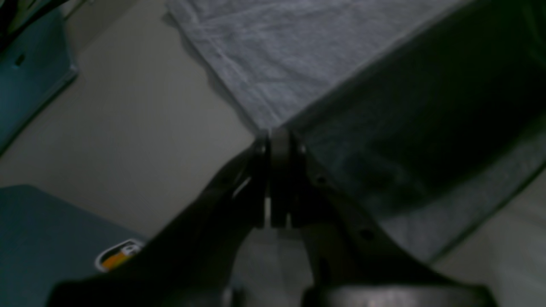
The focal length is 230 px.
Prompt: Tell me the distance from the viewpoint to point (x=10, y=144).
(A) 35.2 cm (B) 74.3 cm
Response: (A)

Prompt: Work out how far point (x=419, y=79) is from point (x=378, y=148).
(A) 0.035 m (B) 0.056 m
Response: (B)

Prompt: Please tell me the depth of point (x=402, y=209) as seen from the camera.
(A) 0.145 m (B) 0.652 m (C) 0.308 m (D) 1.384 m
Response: (A)

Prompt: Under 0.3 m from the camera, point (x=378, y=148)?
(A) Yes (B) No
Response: (A)

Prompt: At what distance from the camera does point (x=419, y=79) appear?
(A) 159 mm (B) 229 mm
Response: (A)

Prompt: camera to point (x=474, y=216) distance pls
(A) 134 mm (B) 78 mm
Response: (A)

